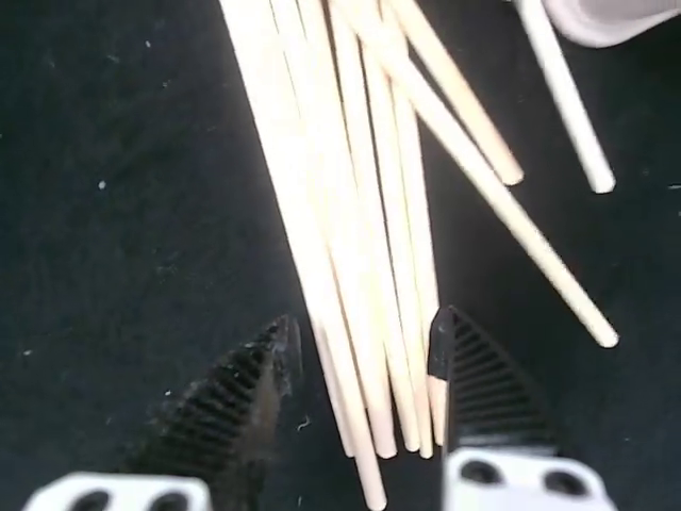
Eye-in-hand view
[request] Would pixel (561, 130) be more than 0.07 meters from the camera in this shot? Return a boolean.
[reply] True
[request] How far back from pixel (140, 160) is pixel (651, 424) along the optical axis?
[reply] ~0.058 meters.
[request] Could you estimate how far pixel (287, 244) is from the camera?
[reply] ~0.129 meters.
[request] Camera distance of pixel (516, 69)?
[reply] ~0.128 meters.
[request] Compute the depth of pixel (29, 169) in camera coordinates.
[reply] ~0.113 meters.
[request] Work out how far pixel (19, 131) is from the camera's viewpoint.
[reply] ~0.111 meters.
